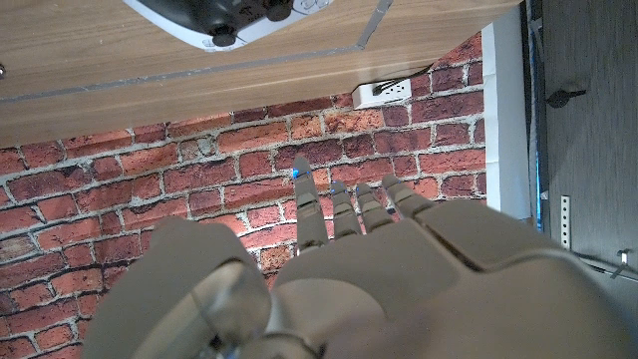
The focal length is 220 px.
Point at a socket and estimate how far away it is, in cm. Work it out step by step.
Pixel: (395, 94)
Endpoints: (353, 98), (410, 88)
Size in the image = √((410 − 353)² + (98 − 88)²) = 58 px
Physical size ≈ 14.5 cm
Distance = focal length × physical size / size in the image = 220 × 14.5 / 58 = 55.0 cm
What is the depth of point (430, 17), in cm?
30.5
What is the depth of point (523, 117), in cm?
139.9
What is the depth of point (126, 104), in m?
0.422
